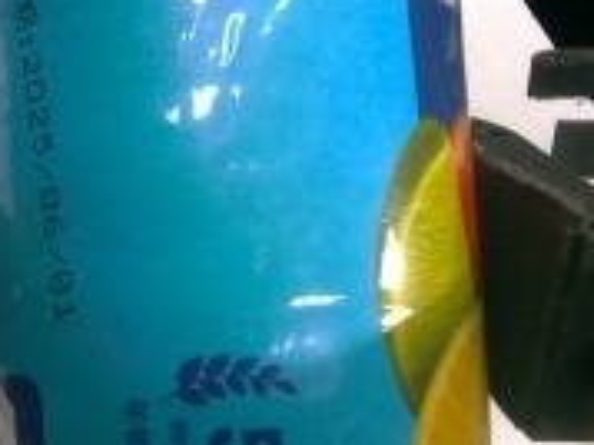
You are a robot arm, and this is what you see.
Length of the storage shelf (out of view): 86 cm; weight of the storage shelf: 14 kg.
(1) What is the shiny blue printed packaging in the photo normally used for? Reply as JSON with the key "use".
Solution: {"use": "holding and protecting a product"}
(2) What's the distance to the spot at pixel x=423, y=97 from the camera position (cm)?
Solution: 7.9 cm
(3) Camera distance of the spot at x=200, y=227 (cm)?
Solution: 6.8 cm
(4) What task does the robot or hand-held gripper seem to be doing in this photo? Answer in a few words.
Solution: Handling a packaged product
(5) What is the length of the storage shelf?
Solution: 86 cm
(6) Between the spot at pixel x=220, y=137 and the spot at x=200, y=227, what's the distance (cm)?
Solution: 0.9 cm
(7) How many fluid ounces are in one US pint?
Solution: 16 fluid ounces
(8) Could you estimate how far the spot at pixel x=220, y=137 is from the camera (cm)?
Solution: 6.9 cm
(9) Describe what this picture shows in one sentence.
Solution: A close-up of shiny blue packaging printed with citrus slices, a leafy sprig and a date, with a dark gripper part at the right against a pale background.
